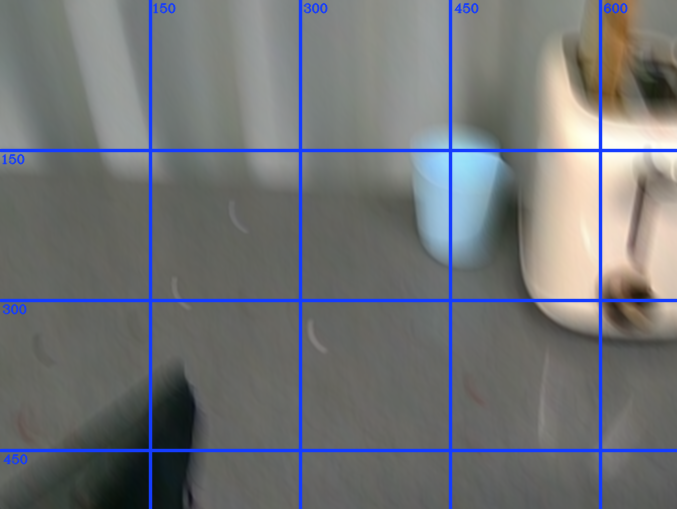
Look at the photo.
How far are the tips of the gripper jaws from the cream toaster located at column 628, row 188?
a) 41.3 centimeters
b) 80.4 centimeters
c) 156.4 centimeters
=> a
